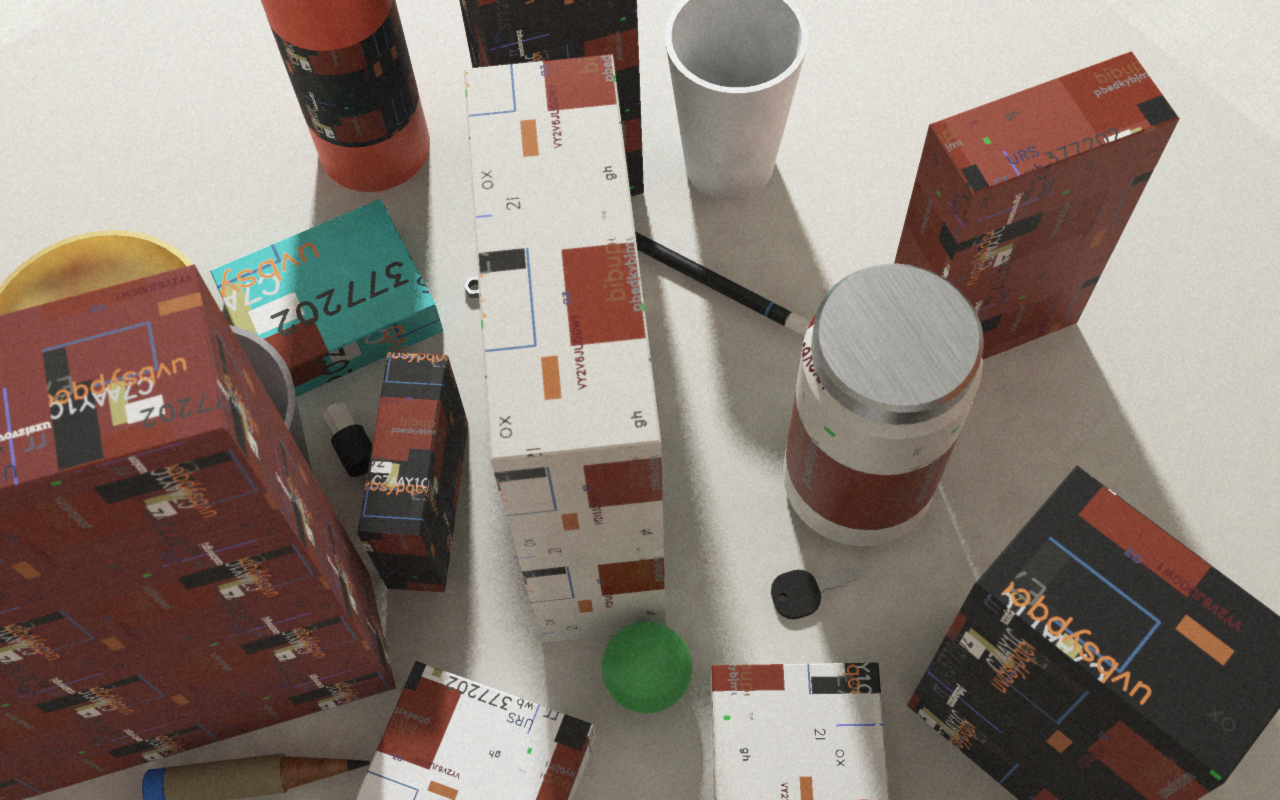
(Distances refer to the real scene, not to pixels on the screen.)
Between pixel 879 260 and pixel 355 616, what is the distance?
0.330 m

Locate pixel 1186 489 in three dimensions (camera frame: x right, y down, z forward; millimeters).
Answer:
(258, 42, 696)

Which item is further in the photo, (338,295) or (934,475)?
(338,295)

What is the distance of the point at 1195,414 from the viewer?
2.341 ft

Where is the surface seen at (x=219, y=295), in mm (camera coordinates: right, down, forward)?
(-216, -54, 755)

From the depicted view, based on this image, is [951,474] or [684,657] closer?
[684,657]

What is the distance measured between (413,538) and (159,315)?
0.211m

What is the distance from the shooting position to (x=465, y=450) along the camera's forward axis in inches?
28.11

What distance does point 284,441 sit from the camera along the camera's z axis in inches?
20.64

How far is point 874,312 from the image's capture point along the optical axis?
1.889 ft

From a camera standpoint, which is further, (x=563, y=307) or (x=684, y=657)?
(x=684, y=657)

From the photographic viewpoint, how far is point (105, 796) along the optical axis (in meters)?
0.645

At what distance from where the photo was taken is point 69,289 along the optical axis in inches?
29.43

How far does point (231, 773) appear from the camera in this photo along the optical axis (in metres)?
0.631

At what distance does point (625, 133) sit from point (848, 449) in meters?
0.220

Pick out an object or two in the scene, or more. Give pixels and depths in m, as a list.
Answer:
- marker (240,777): 0.631 m

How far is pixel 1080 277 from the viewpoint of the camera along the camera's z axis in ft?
2.253

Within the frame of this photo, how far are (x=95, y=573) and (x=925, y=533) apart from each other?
37.8 centimetres
